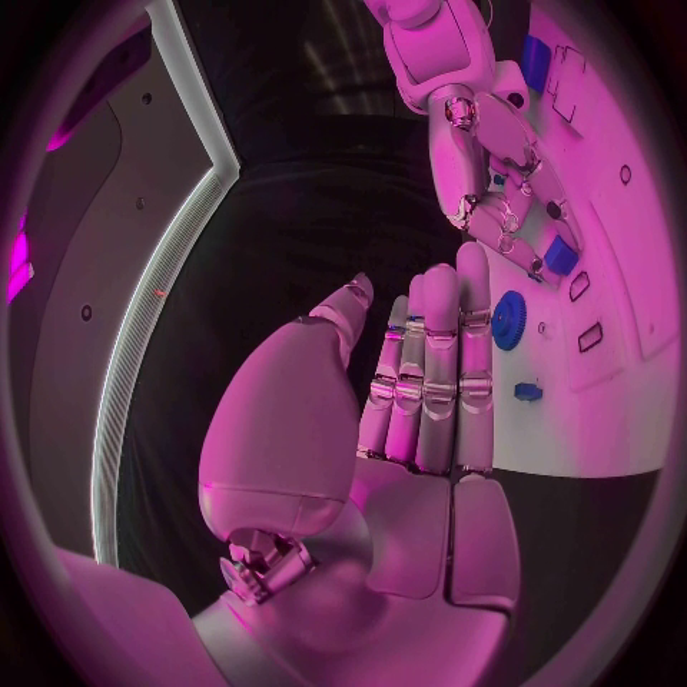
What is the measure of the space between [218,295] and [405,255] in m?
0.915

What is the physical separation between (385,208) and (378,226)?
0.110 metres

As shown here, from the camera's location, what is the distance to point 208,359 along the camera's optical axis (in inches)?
30.07

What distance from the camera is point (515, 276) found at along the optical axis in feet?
0.622

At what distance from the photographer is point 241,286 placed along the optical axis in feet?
2.752

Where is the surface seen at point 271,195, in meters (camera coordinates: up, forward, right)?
(0.745, 1.015, -0.466)

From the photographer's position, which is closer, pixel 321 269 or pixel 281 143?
pixel 321 269

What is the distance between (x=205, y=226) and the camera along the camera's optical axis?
1.088m

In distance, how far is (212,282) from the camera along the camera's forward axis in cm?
89.3

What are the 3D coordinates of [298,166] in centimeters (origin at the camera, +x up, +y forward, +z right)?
(95.3, 106.2, -31.8)

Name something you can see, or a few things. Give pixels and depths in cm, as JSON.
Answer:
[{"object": "gear", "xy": [508, 319], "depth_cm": 18.5}]

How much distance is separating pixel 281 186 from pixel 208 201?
622mm

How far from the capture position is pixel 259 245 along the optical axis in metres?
0.895

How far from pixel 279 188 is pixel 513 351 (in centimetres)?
130.9

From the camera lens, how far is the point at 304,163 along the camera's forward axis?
1.061 m

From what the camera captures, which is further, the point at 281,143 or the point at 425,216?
the point at 281,143

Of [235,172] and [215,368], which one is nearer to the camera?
[215,368]

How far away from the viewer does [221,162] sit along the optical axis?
1.076 m
